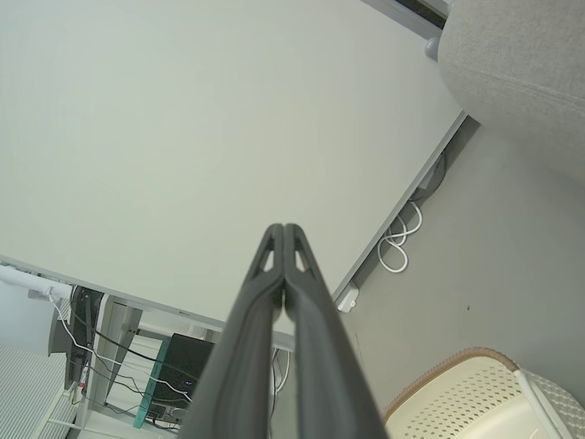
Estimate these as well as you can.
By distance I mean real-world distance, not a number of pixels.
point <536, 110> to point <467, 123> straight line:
615 millimetres.
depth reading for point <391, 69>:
642 millimetres.
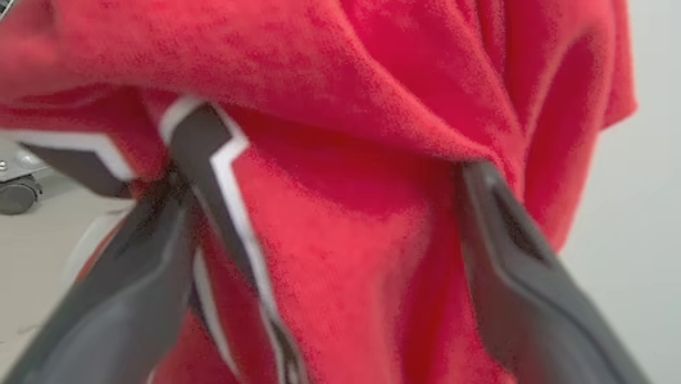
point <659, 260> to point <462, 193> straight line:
625 millimetres.
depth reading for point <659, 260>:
636 millimetres.
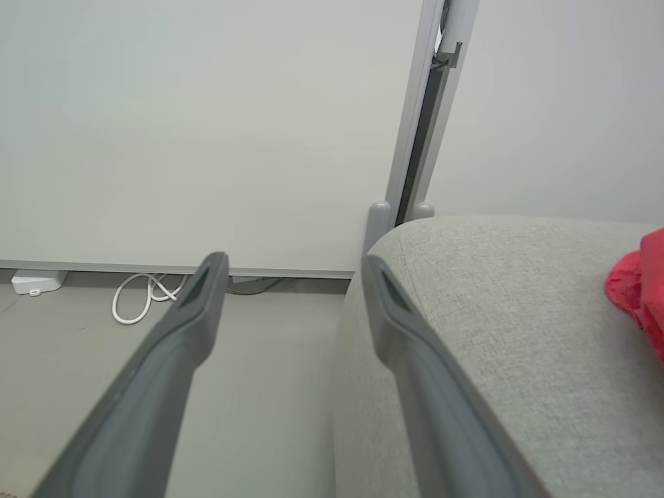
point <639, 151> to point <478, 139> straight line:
297 millimetres.
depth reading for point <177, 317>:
77 millimetres.
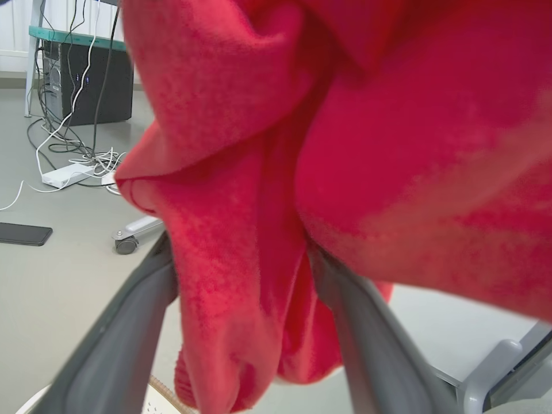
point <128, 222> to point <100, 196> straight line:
218 millimetres.
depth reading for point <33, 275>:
667 millimetres.
